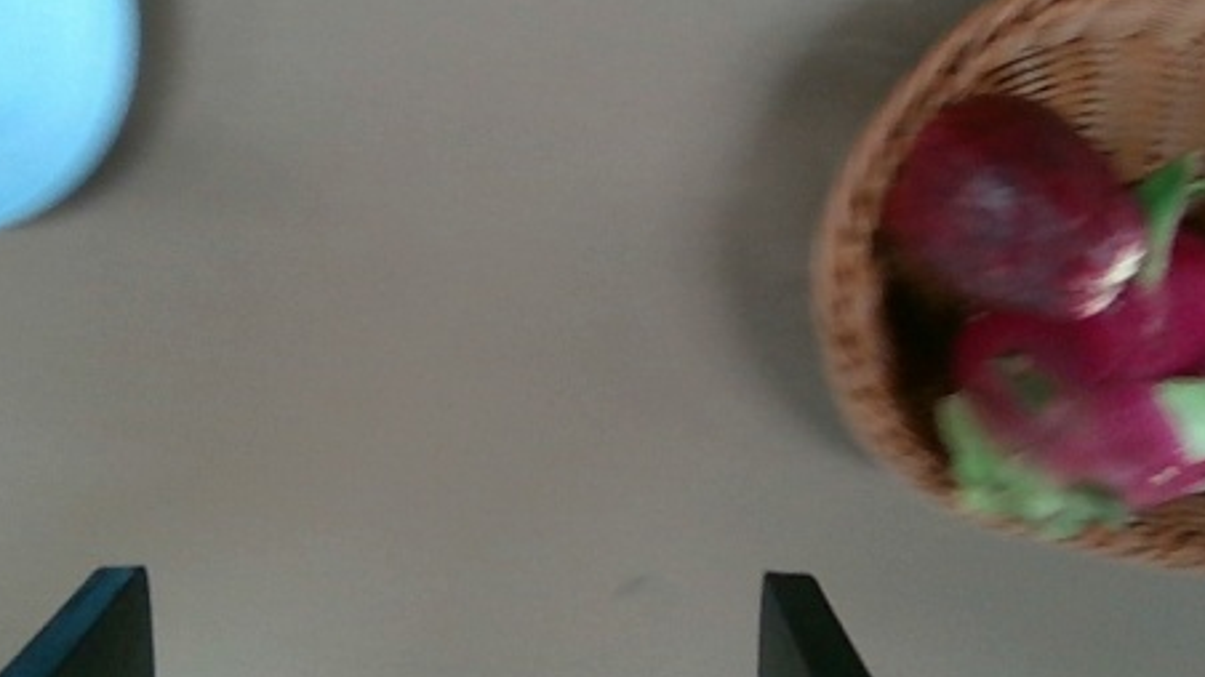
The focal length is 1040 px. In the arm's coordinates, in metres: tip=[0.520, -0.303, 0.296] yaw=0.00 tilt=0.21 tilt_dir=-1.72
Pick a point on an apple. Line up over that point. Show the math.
Apple: pixel (1014, 206)
Going straight down, the gripper lands at: (517, 185)
Gap right in the picture ≈ 0.165 m
Gap up in the picture ≈ 0.019 m (measured parallel to the ground, though from here the point appears below the landing spot)
Picture right, in the arm's axes = (cos(yaw), sin(yaw)) = (cos(0.00), sin(0.00)) = (1.000, 0.000)
Picture up, in the arm's axes = (-sin(yaw), cos(yaw)) = (0.000, 1.000)
Move = gap right * picture right + gap up * picture up = 0.165 * (1.000, 0.000) + 0.019 * (0.000, 1.000) = (0.165, 0.019) m
New position = tip + move = (0.520, -0.303) + (0.165, 0.019) = (0.685, -0.284) m
Length of the move = sqrt(0.165^2 + 0.019^2) = 0.166 m
Already lined up (within 0.02 m)? 0.166 >= 0.02, so no
